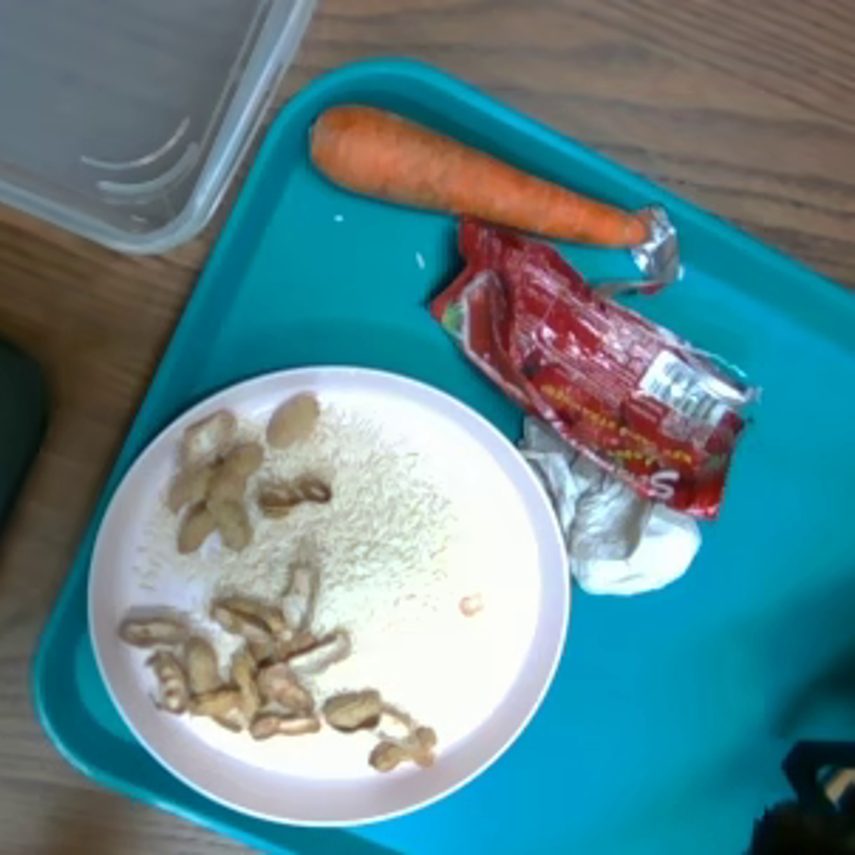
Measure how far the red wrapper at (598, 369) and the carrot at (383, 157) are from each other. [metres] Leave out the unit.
0.112
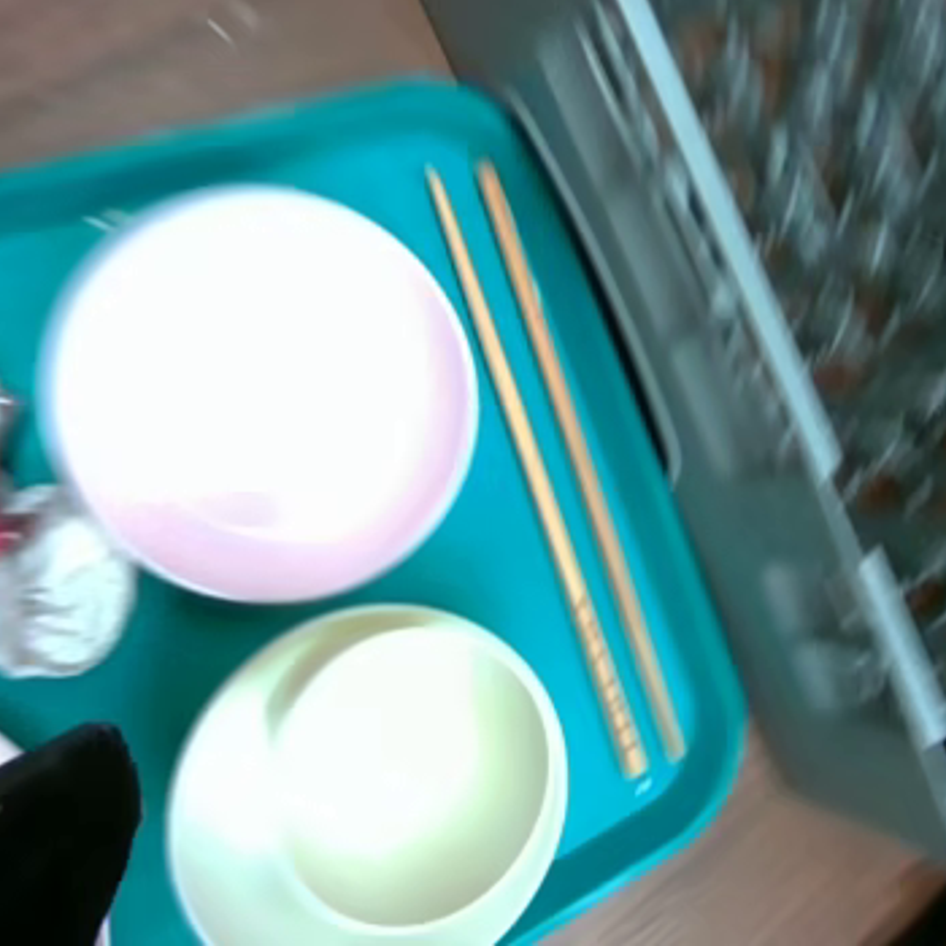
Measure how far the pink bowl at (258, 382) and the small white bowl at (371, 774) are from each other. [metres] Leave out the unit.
0.128
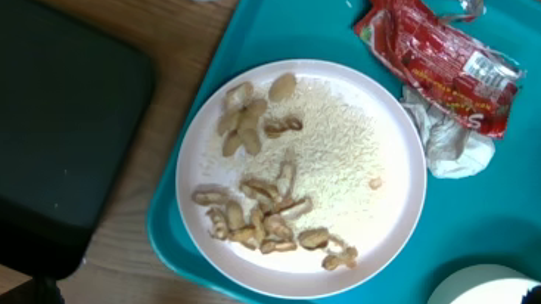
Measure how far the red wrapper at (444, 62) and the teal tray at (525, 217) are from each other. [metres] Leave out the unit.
0.152
